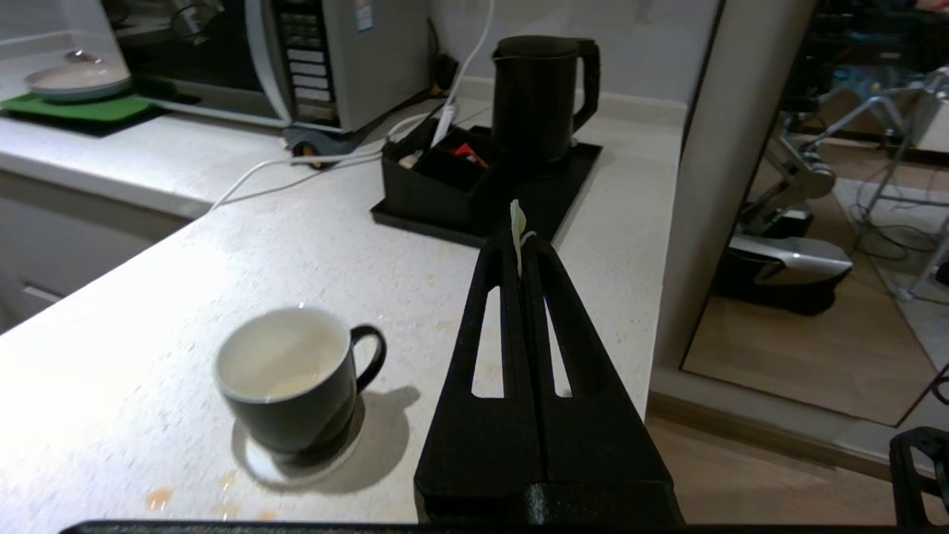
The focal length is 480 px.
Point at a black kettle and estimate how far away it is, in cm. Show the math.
Position in the image: (535, 123)
Endpoints: (546, 36), (546, 163)
Size in pixels = 163 - 36 = 127 px
True size ≈ 17.7 cm
Distance = focal length × true size / size in pixels = 480 × 17.7 / 127 = 66.9 cm
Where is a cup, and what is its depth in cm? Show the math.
Position in the image: (282, 416)
Endpoints: (252, 436), (328, 312)
Size in pixels = √((328 - 252)² + (436 - 312)²) = 145 px
True size ≈ 9.7 cm
Distance = focal length × true size / size in pixels = 480 × 9.7 / 145 = 32.1 cm
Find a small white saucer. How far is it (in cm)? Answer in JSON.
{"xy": [285, 473], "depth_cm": 36.1}
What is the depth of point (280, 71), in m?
0.767
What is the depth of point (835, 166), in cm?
278.7
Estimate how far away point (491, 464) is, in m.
0.071
